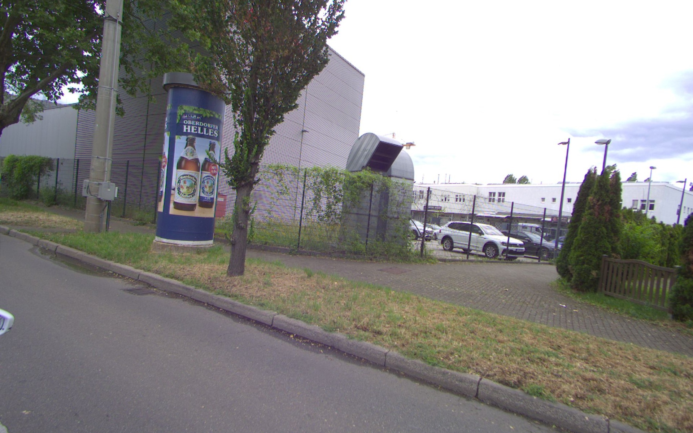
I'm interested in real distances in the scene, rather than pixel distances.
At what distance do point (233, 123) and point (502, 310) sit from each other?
6.12 meters

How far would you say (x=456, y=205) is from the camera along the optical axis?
79.8 meters

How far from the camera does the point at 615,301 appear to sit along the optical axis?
8522mm

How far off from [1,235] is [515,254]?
19327 millimetres

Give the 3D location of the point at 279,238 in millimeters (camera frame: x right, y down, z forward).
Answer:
(-2398, 424, 12464)

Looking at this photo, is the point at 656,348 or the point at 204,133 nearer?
the point at 656,348

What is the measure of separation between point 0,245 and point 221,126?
6074 mm

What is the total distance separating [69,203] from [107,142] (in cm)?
1137

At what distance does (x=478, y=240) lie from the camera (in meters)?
17.7

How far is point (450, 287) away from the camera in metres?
8.90

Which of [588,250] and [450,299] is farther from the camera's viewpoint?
[588,250]

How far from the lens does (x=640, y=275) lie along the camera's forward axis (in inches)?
324

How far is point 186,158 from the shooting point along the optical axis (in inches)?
335

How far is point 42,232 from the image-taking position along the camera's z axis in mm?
10369

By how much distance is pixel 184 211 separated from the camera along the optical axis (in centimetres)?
858

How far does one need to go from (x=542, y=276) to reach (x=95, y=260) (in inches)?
533

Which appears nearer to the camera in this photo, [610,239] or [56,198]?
[610,239]

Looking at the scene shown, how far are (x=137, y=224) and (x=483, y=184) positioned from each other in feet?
251

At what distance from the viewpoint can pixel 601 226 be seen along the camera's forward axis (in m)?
9.48

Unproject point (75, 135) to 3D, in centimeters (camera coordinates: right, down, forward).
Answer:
(-2023, -650, 2644)

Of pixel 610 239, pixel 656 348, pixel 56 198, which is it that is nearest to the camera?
pixel 656 348

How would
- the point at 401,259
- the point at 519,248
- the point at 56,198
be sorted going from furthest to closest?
the point at 56,198
the point at 519,248
the point at 401,259

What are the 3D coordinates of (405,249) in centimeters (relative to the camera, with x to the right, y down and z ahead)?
(209, 82, 1295)
